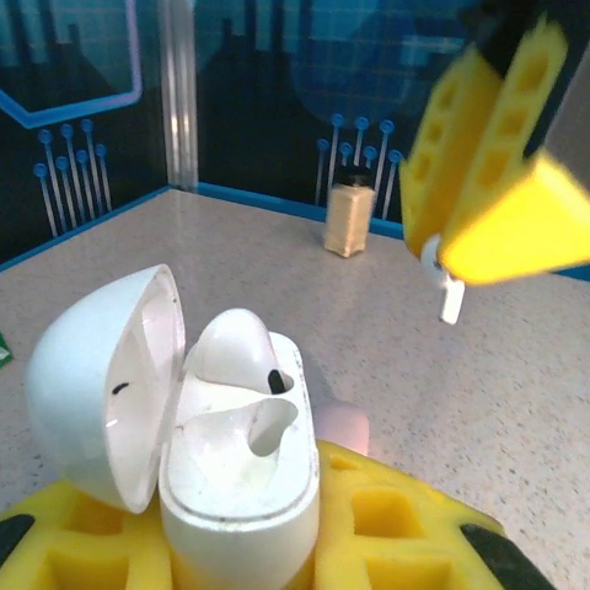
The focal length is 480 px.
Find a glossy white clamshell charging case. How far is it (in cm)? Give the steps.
Pixel: (240, 479)
Endpoints: (69, 308), (315, 536)
Size in pixels = √((315 − 69)² + (536 − 308)²) = 335 px
Actual size ≈ 4.2 cm
Distance from the camera = focal length × actual size ÷ size in pixels = 480 × 4.2 ÷ 335 = 6.0 cm
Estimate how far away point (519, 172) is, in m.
0.111
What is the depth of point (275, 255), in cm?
60.7
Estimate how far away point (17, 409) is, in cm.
37.6
